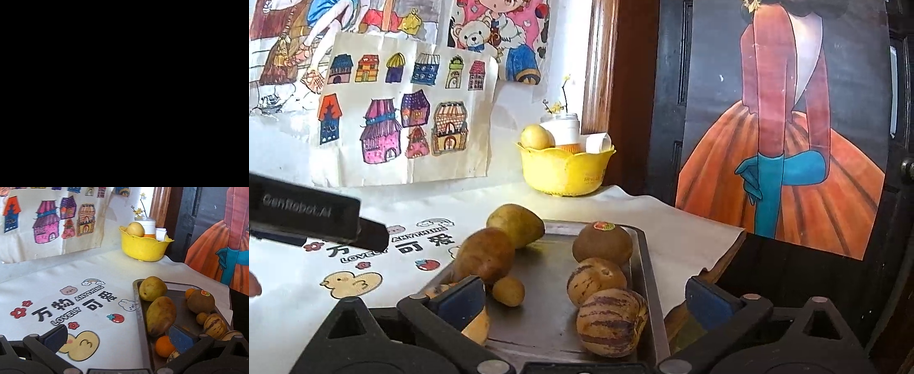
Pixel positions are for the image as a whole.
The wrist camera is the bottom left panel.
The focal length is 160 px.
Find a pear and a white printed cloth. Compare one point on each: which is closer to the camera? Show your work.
Pear: pixel (152, 288), depth ~ 32.0 cm
White printed cloth: pixel (52, 301), depth ~ 29.0 cm
Comparison: 29.0 < 32.0
Answer: white printed cloth
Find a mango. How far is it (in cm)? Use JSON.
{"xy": [161, 315], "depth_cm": 24.4}
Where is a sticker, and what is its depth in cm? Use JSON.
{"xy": [206, 293], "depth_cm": 30.8}
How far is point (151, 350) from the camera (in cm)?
22.0
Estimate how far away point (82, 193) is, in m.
0.393
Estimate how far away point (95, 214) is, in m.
0.474
